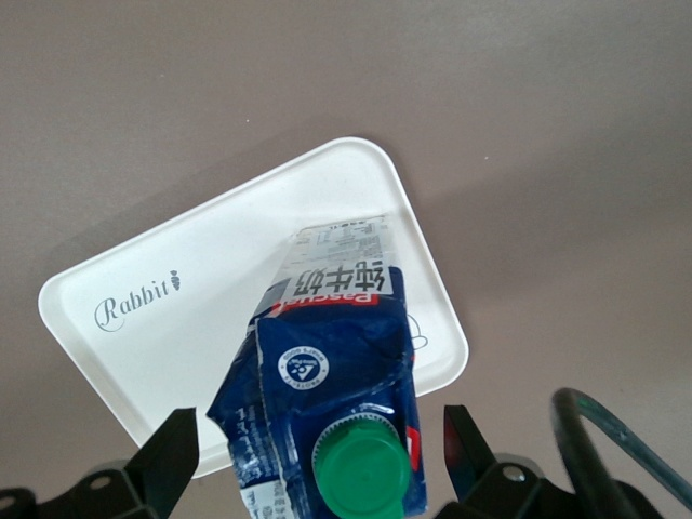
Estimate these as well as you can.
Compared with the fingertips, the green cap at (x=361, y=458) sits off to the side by 1.4 centimeters to the right.
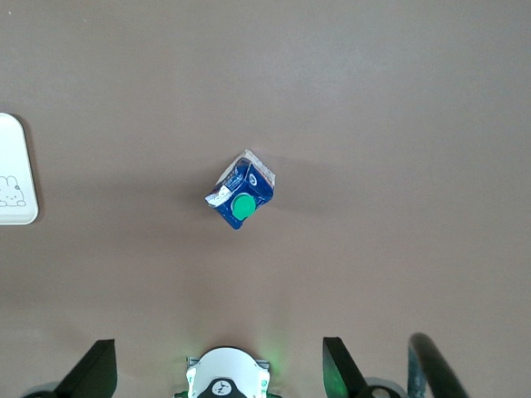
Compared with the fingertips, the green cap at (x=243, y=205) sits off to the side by 1.5 centimeters to the right.
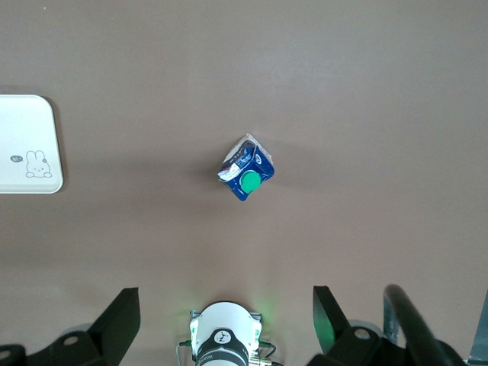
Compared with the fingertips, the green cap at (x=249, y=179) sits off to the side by 2.0 centimeters to the right.
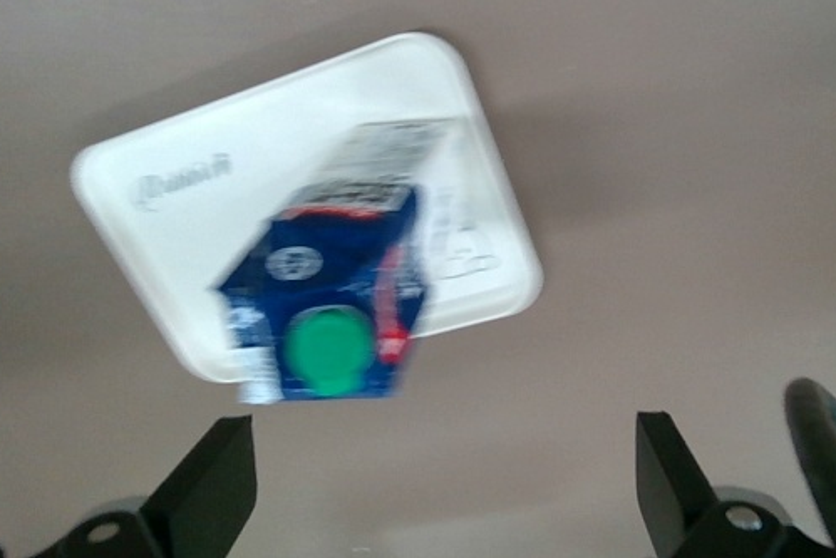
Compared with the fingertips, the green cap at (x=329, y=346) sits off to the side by 4.9 centimeters to the left.
